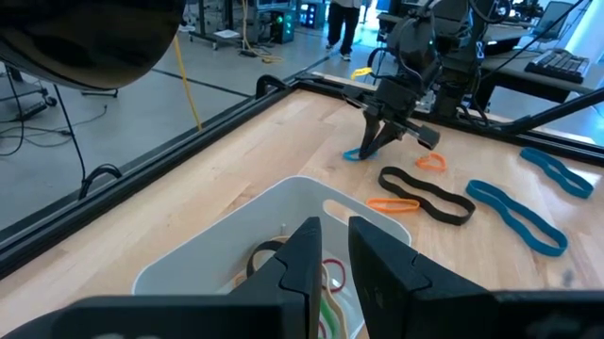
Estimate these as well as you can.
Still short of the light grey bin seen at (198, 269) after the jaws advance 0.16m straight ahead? Nope.
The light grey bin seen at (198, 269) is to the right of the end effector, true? Nope.
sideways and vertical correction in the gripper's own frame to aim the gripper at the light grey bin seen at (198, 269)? 0.098m left, then 0.107m down.
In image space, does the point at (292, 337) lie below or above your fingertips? Below.
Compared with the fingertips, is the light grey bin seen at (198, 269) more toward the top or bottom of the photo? Bottom.
